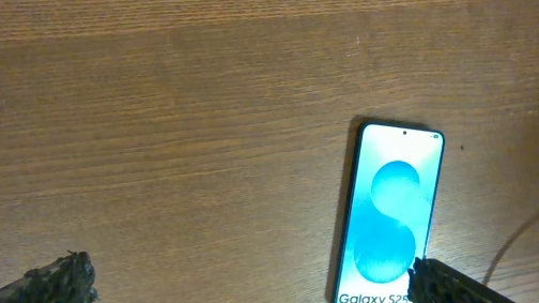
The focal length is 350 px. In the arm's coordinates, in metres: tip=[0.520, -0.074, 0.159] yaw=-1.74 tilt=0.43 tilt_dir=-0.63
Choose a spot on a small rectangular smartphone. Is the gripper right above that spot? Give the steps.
Small rectangular smartphone: at (398, 157)
Going straight down, the gripper lands at: (210, 180)
Offset right in the picture ≈ 0.149 m
Offset up in the picture ≈ 0.016 m
Picture right, in the arm's axes = (cos(yaw), sin(yaw)) = (cos(-1.74), sin(-1.74)) = (-0.168, -0.986)
Picture up, in the arm's axes = (-sin(yaw), cos(yaw)) = (0.986, -0.168)
Move = offset right · picture right + offset up · picture up = 0.149 · (-0.168, -0.986) + 0.016 · (0.986, -0.168) = (-0.009, -0.150) m
Target = tip + move = (0.520, -0.074) + (-0.009, -0.150) = (0.511, -0.224) m
Length of the move = √((-0.009)² + (-0.150)²) = 0.150 m
Lined up (within 0.02 m)? 0.150 ≥ 0.02, so no
